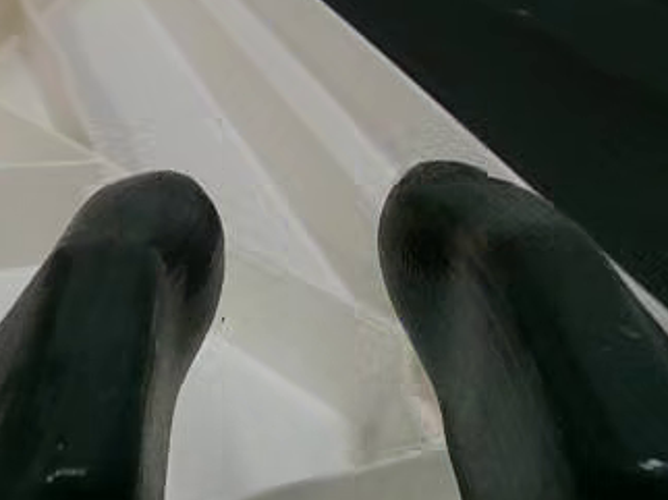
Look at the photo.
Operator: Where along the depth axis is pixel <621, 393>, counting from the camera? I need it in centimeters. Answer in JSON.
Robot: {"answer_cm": 6.4}
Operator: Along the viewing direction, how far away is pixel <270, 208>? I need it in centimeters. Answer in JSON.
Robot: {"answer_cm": 26.6}
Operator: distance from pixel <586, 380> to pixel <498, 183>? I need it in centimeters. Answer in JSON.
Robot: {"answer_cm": 3.3}
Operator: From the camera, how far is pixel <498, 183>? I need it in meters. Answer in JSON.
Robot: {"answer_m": 0.093}
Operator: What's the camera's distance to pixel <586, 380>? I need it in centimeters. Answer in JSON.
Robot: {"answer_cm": 6.5}
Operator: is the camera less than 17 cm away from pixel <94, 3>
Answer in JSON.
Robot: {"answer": false}
